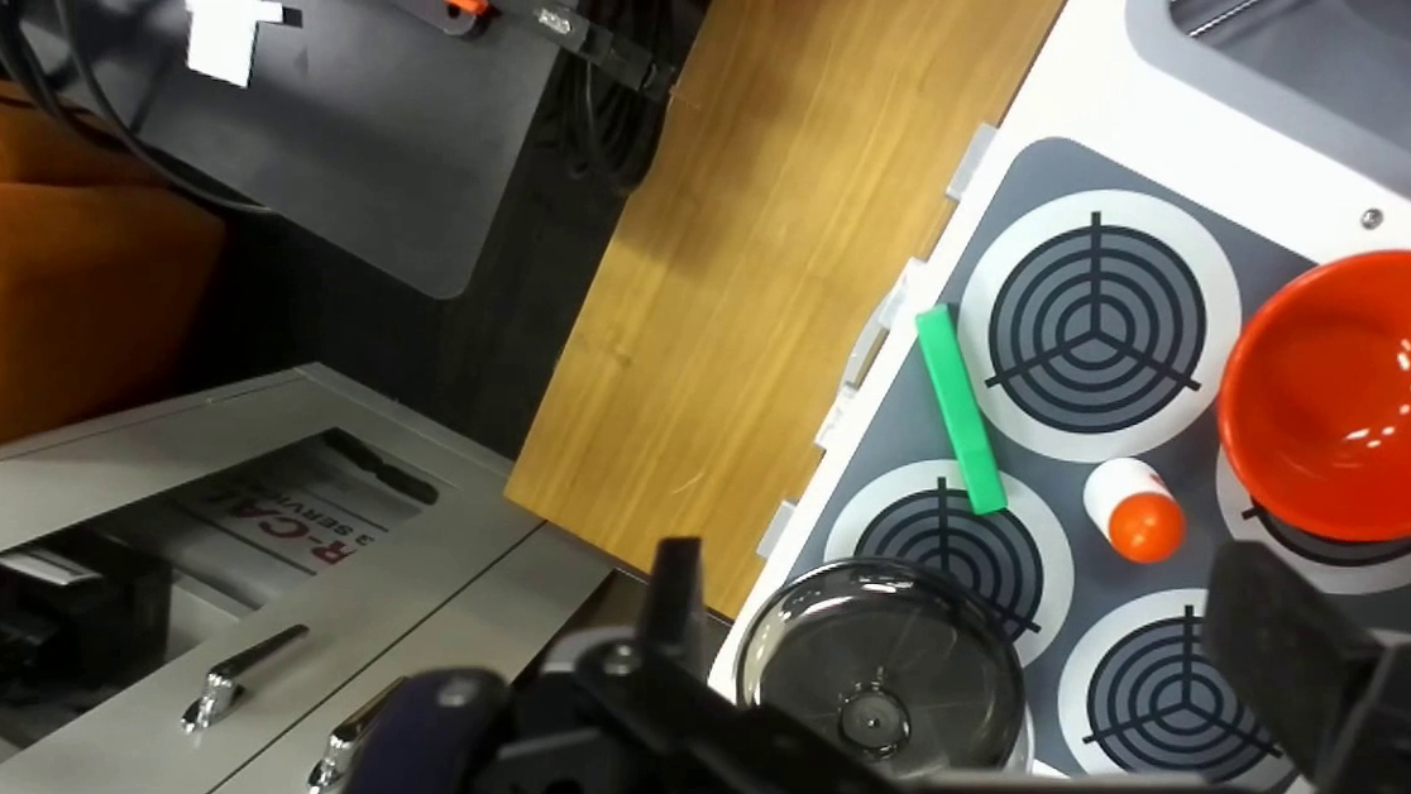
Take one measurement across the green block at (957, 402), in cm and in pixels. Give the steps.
Physical span ≈ 9.1 cm
Edge pixels: (929, 310), (991, 513)
Span in the image = √((991 - 929)² + (513 - 310)²) = 212 px
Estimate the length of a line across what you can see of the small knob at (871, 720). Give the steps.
Physical span ≈ 2.7 cm
Edge pixels: (850, 699), (898, 748)
Span in the image = √((898 - 850)² + (748 - 699)²) = 69 px
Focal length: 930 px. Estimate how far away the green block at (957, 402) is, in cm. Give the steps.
Distance from the camera = focal length · physical span / span in the image = 930 · 9.1 / 212 = 39.9 cm
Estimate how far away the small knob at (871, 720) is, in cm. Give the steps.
Distance from the camera = focal length · physical span / span in the image = 930 · 2.7 / 69 = 36.4 cm
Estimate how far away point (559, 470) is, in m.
1.020
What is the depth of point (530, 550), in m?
1.186
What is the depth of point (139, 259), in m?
1.043
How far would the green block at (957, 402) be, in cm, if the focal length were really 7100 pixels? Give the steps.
Distance from the camera = focal length · physical span / span in the image = 7100 · 9.1 / 212 = 304.8 cm
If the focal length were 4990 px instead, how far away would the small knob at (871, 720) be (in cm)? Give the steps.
Distance from the camera = focal length · physical span / span in the image = 4990 · 2.7 / 69 = 195.3 cm
